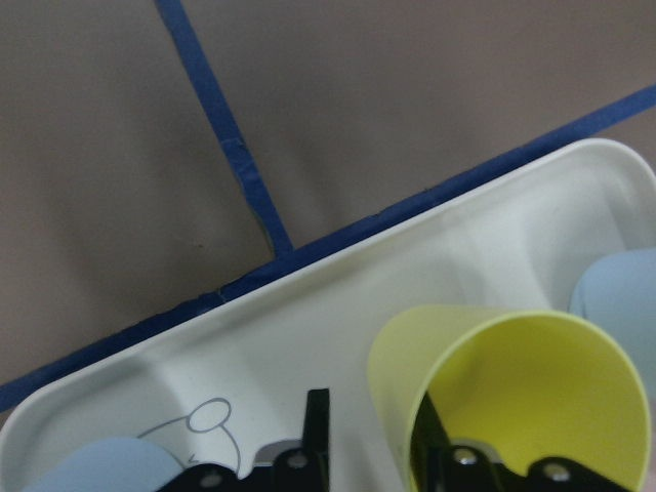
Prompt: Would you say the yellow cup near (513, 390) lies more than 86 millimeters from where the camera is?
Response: yes

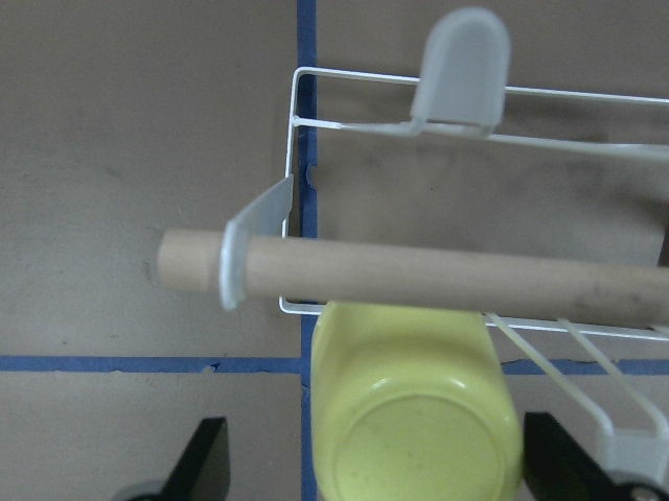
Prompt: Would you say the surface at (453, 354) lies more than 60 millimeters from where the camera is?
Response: yes

